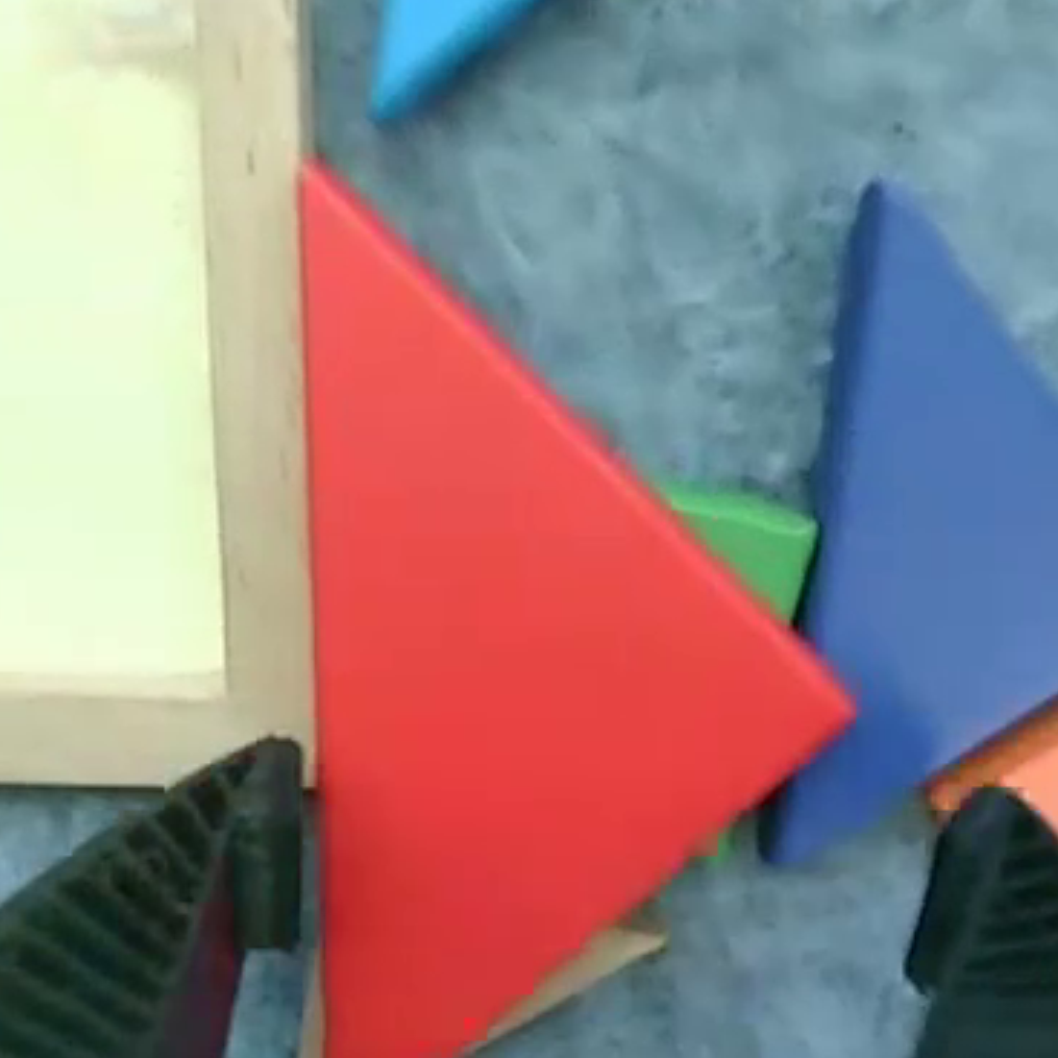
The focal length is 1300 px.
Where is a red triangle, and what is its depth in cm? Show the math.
Location: (557, 693)
Endpoints: (317, 657), (798, 643)
Size in the image = √((798 − 317)² + (657 − 643)²) = 481 px
True size ≈ 4.5 cm
Depth = focal length × true size / size in the image = 1300 × 4.5 / 481 = 12.2 cm
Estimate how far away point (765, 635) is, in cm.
11.8
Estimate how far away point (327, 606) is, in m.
0.126
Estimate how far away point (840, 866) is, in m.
0.141
